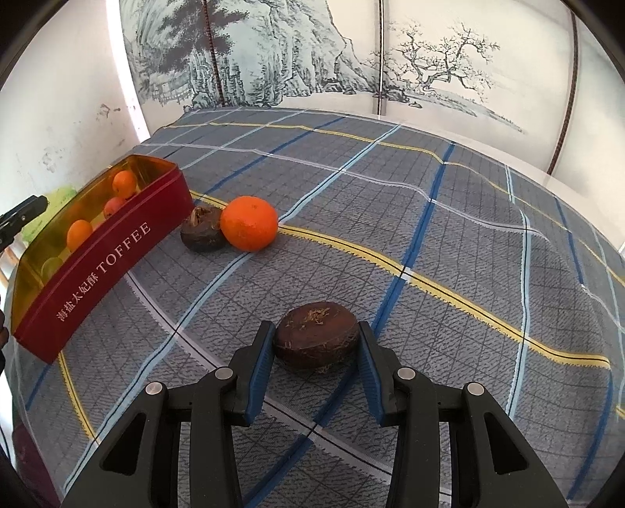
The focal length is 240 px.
Query: If the orange at [248, 221] started tipping sideways toward the tangerine at [124, 182], which side of the orange at [248, 221], right or left as the camera sees it, would need a brace?
a. right
b. left
Result: b
Query: With a depth crop keeping only points closer than some threshold, which of the dark brown round fruit at [317, 334] or the orange at [248, 221] could be kept while the other is removed?
a. the dark brown round fruit
b. the orange
Result: a
Query: If you trim the photo inward from its left edge, which gets cut off first, the dark brown round fruit at [317, 334] or the tangerine at [124, 182]?
a. the dark brown round fruit
b. the tangerine
Result: b
Query: If a depth cutoff kept only the closer of the tangerine at [124, 182] and the dark brown round fruit at [317, 334], would the tangerine at [124, 182] be kept?
a. no
b. yes
Result: a
Query: Which of the tangerine at [124, 182] or the dark brown round fruit at [317, 334] sits with a smaller gap to the image's upper border?
a. the tangerine
b. the dark brown round fruit
Result: a
